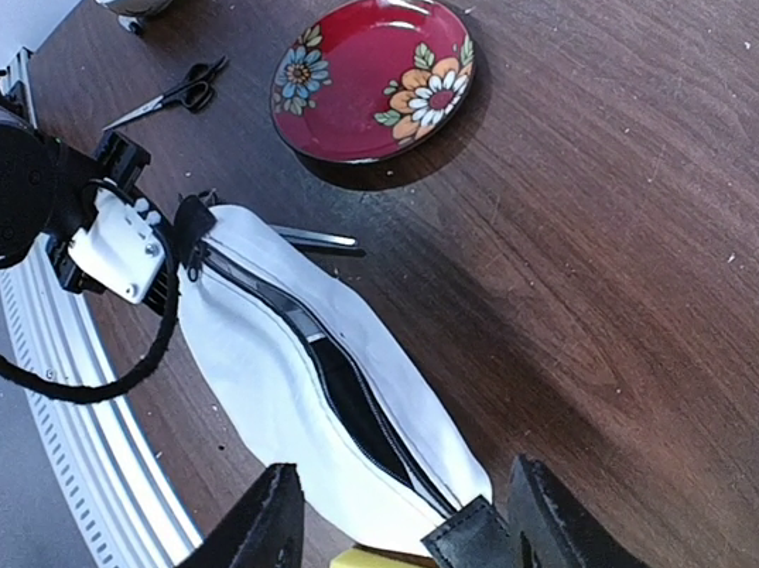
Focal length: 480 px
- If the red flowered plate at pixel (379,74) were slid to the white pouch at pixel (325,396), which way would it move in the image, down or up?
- Down.
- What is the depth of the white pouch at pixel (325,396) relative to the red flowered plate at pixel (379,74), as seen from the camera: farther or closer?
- Closer.
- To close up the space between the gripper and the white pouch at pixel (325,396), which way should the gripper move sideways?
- Left.
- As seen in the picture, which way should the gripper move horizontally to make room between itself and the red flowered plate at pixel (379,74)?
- Right.
